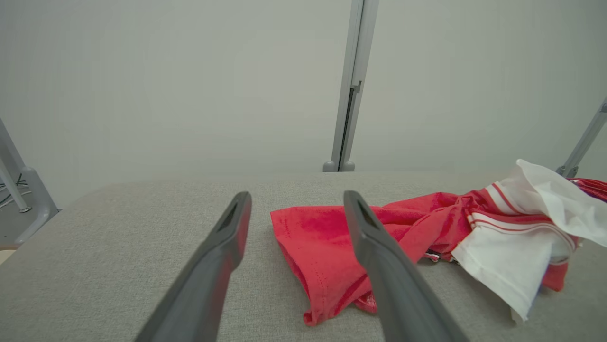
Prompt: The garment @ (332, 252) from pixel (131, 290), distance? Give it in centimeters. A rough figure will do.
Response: approx. 21cm

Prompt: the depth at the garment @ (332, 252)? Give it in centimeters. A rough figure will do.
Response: approx. 22cm

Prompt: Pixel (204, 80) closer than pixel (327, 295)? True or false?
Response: false

